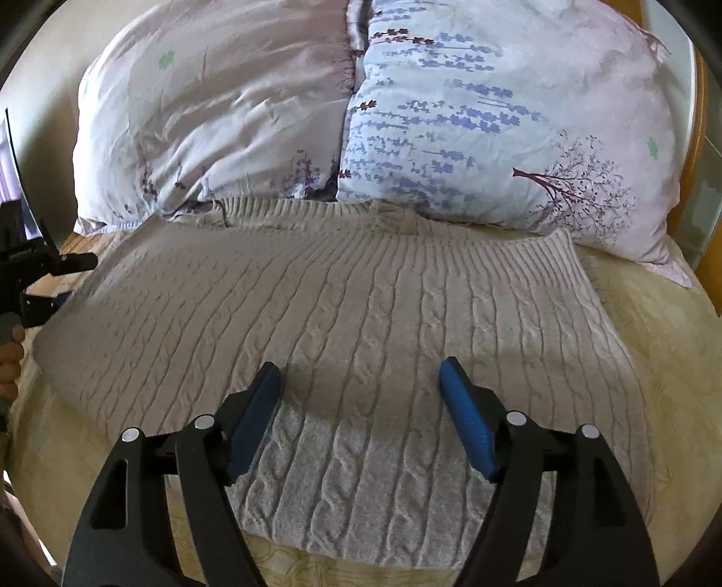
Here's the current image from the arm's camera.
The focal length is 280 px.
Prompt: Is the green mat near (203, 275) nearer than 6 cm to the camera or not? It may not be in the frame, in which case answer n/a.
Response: n/a

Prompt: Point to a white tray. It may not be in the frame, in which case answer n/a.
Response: n/a

